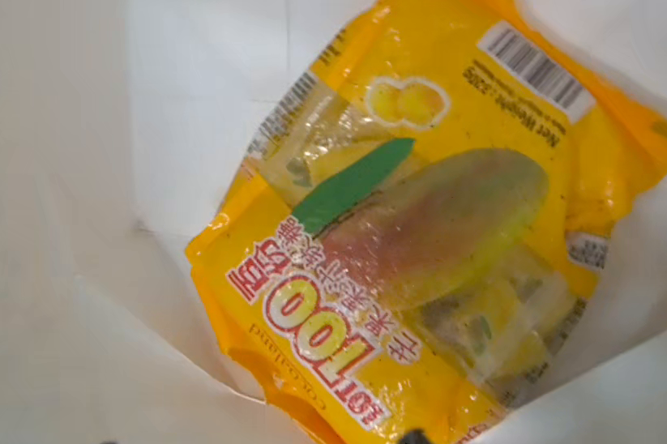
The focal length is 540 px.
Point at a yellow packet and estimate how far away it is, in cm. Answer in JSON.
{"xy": [399, 257], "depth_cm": 21.2}
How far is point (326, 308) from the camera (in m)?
0.22
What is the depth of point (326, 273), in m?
0.22
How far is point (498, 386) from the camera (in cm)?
20.5
